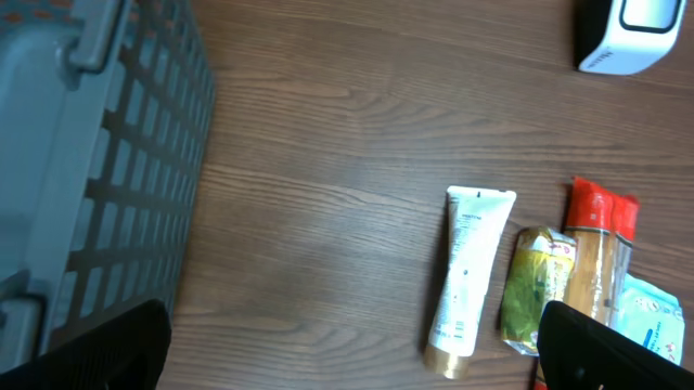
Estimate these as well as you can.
> Quick check: how far is the basket wall located at (119, 163) from the tube located at (468, 271)? In centimetres, please. Number only.
33.2
> Quick check: how far is the spot at pixel (579, 287) from the spot at pixel (575, 286)? In centimetres, please. Number only.
0.4
> Quick check: how far is the spot at pixel (459, 348) from the spot at pixel (429, 185)? In centimetres, please. Number only.
18.5
> Quick check: how far is the spot at pixel (347, 260) from the spot at pixel (549, 122)? In centimetres, please. Number only.
31.9
